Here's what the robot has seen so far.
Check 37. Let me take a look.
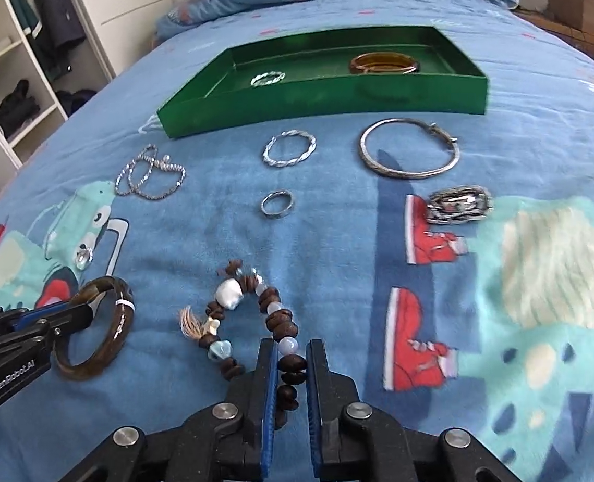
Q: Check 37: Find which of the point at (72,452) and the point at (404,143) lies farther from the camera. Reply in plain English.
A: The point at (404,143) sits farther back.
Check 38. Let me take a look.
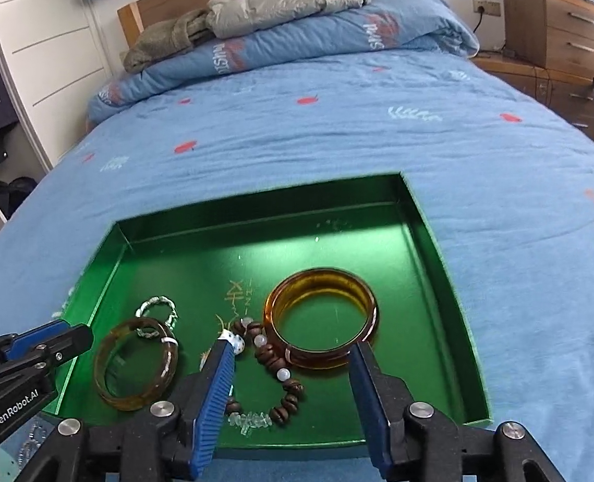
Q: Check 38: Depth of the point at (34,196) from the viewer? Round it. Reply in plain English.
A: Estimated at 63 cm.
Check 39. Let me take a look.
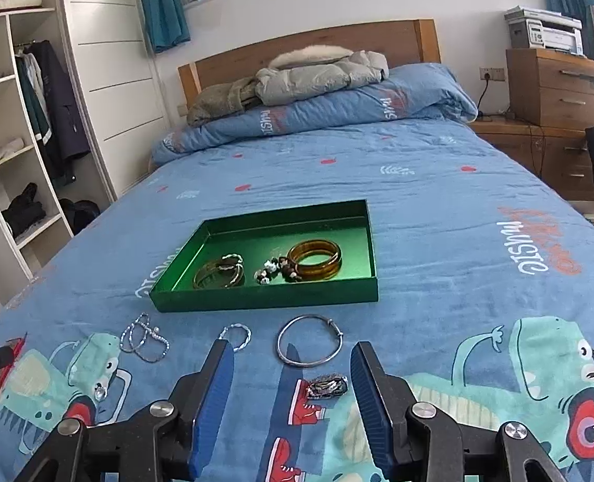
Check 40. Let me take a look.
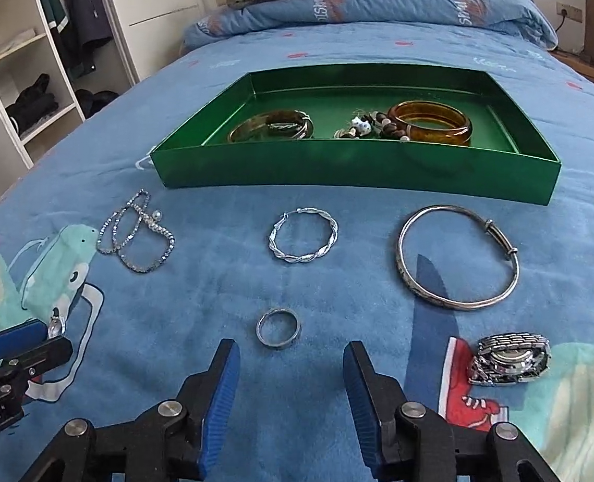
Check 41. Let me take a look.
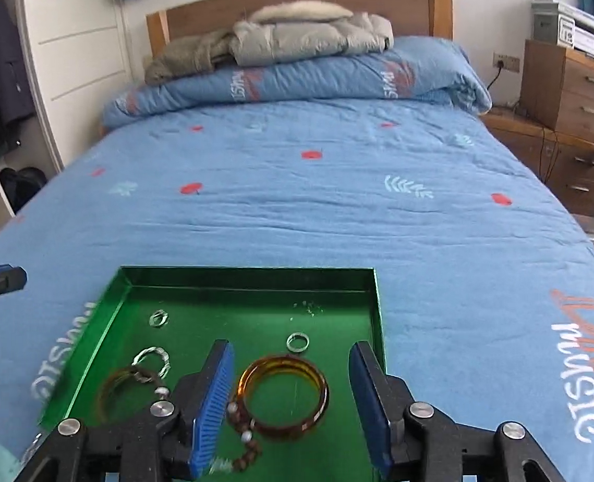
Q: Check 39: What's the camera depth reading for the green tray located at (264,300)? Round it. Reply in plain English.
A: I'd estimate 38 cm.
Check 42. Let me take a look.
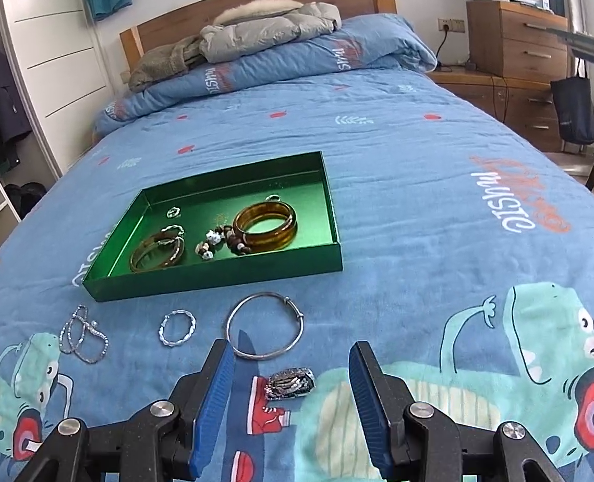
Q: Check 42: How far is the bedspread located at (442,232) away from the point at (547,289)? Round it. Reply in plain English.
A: approx 13 cm
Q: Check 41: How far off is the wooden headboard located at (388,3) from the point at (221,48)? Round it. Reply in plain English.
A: roughly 82 cm
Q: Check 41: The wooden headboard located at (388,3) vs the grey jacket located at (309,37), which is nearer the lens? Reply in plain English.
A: The grey jacket is nearer.
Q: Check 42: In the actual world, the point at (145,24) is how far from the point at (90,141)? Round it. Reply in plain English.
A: Around 77 cm, point to point.
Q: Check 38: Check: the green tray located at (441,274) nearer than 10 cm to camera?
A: No
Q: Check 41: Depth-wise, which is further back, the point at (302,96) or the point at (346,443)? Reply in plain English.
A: My answer is the point at (302,96).
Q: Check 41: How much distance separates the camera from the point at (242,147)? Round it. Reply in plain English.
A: Roughly 72 cm.
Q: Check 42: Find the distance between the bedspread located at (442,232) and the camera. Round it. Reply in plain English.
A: The depth is 33 cm.
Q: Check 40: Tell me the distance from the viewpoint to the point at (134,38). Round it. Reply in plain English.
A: 117 cm or so.
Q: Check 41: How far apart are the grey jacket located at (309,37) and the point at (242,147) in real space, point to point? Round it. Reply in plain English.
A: 60 cm or so.
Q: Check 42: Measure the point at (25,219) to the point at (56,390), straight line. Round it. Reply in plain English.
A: Approximately 77 cm.
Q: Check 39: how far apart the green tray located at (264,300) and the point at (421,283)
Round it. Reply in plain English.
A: 19 cm or so.
